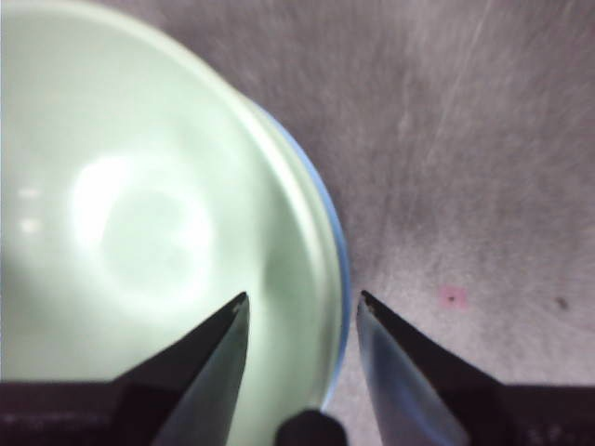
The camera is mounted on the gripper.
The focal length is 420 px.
* **side shift to align with the pale green bowl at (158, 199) (centimeters; use signs: + is left):** 6
* **the pale green bowl ahead of fingertips along the gripper's pointing direction (centimeters):** 6
* **Gripper-view vertical move to the pale green bowl:** up
